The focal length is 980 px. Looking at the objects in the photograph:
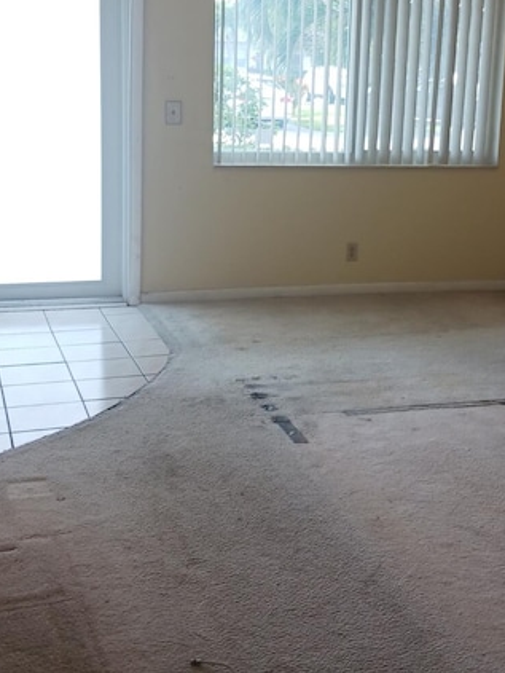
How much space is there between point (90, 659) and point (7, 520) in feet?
2.58

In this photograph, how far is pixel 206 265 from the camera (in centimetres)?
584

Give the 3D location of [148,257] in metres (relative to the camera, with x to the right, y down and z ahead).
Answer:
(-0.60, -0.46, 5.74)

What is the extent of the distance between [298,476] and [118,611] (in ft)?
3.20

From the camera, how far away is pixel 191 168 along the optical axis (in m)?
5.66

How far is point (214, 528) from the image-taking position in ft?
10.1

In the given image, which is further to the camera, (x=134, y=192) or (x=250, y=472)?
(x=134, y=192)

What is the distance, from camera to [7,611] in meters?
2.64

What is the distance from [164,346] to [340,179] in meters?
1.69

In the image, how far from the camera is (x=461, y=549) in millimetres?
2951

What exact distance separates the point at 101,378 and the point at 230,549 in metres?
1.67

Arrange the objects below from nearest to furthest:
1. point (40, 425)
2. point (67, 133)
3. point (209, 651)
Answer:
point (209, 651) → point (40, 425) → point (67, 133)

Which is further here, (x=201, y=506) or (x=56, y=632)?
(x=201, y=506)

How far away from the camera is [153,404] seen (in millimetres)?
4118

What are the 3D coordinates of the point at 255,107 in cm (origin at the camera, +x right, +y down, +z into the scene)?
(2, -134, 567)

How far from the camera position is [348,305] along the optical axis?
5825 mm

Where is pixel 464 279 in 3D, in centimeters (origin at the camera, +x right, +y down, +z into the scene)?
(138, -37, 632)

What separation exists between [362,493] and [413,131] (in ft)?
10.6

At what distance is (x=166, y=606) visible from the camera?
2.65 m

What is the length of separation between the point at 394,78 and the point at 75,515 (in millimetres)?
3668

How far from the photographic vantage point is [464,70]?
19.4 ft

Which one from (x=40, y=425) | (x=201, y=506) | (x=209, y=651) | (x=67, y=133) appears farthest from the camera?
(x=67, y=133)

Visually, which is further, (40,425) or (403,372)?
(403,372)
